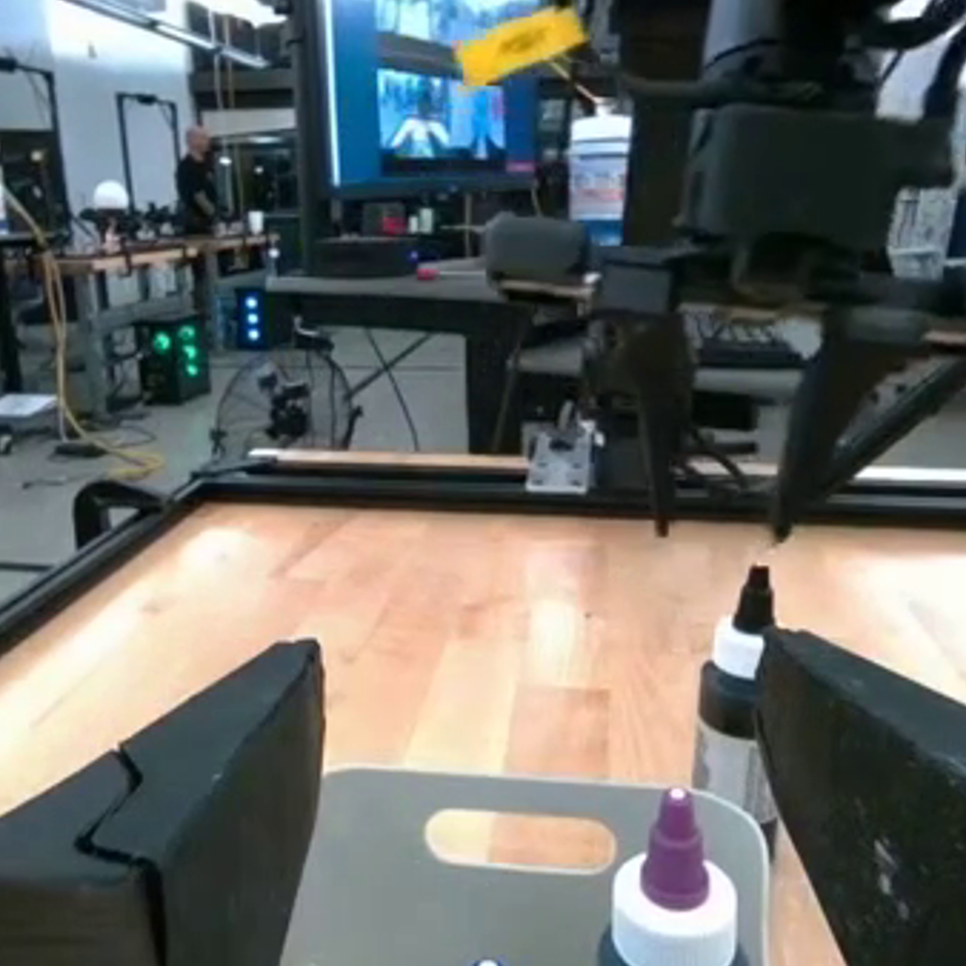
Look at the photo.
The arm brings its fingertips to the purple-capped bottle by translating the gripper 40 mm right, 95 mm down and 65 mm forward.
